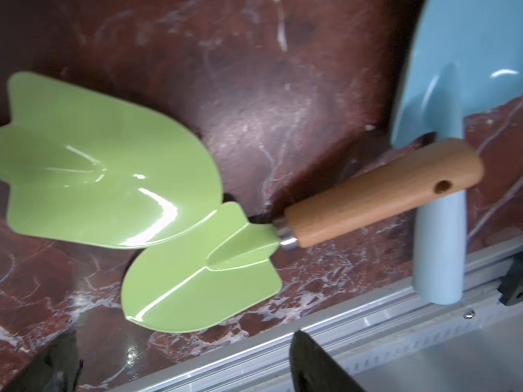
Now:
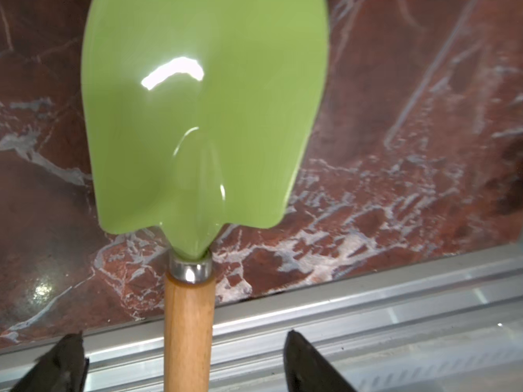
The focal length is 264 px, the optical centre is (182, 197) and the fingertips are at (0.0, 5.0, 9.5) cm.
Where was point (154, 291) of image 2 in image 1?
[187, 347]
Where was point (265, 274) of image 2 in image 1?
[255, 324]
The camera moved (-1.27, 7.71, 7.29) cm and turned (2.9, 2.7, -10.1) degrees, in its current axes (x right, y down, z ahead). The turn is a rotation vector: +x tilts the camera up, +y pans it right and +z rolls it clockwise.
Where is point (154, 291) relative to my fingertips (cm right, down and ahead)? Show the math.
Same point in image 1: (187, 347)
Lens distortion: small, but non-square pixels can throw off triangulation
Depth ≈ 13.3 cm
Right of the camera ≈ -1.4 cm
Down from the camera ≈ 4.4 cm
Offset = (right, down, depth) - fingertips = (-1.4, 4.4, 13.3) - (0.0, 5.0, 9.5) = (-1.4, -0.6, 3.8) cm
Would the fingertips close on that exact spot? no
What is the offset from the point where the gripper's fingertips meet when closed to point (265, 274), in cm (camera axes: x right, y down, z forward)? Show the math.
Same point in image 1: (255, 324)
Lens distortion: small, but non-square pixels can throw off triangulation
Depth ≈ 13.6 cm
Right of the camera ≈ 4.3 cm
Down from the camera ≈ 3.7 cm
Offset = (right, down, depth) - fingertips = (4.3, 3.7, 13.6) - (0.0, 5.0, 9.5) = (4.3, -1.3, 4.1) cm
Would the fingertips close on that exact spot? no
